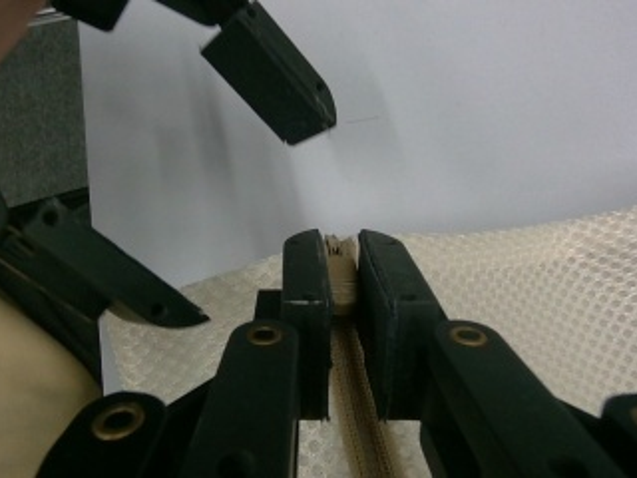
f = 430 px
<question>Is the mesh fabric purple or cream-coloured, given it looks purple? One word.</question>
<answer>Cream</answer>
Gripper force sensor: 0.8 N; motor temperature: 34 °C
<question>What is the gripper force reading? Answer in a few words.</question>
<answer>It reads 0.8 N.</answer>
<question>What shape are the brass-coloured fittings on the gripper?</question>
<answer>They are round, like small rings.</answer>
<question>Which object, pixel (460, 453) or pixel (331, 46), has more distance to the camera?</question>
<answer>Pixel (331, 46) is deeper.</answer>
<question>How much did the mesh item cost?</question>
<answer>I can't tell its price from the photo.</answer>
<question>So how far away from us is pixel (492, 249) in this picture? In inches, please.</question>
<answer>Close to 6.4 inches.</answer>
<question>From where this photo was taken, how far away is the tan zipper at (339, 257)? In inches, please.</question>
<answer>Depth: 3.7 inches.</answer>
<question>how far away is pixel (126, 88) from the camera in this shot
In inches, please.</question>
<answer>It's roughly 7.5 inches from the lens.</answer>
